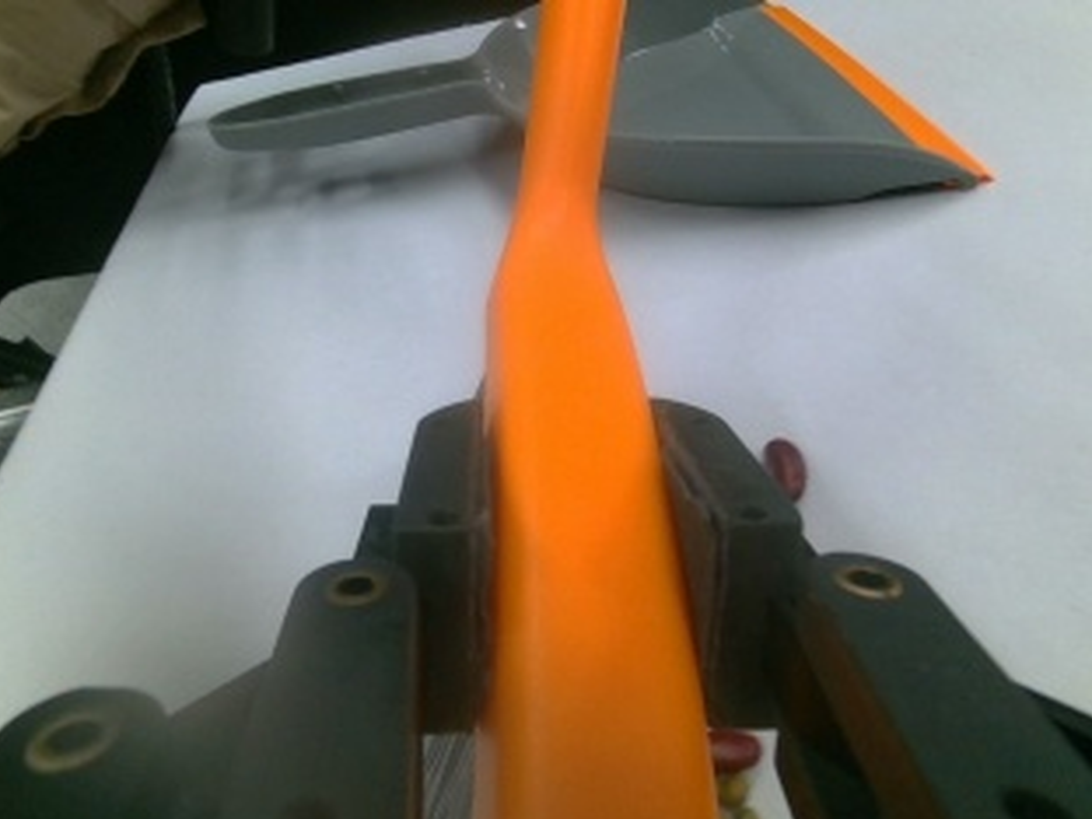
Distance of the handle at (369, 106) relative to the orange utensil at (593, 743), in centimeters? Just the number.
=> 25.9
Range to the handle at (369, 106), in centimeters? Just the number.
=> 27.7
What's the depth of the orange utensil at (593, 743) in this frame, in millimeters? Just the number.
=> 69
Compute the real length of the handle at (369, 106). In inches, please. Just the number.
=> 4.0
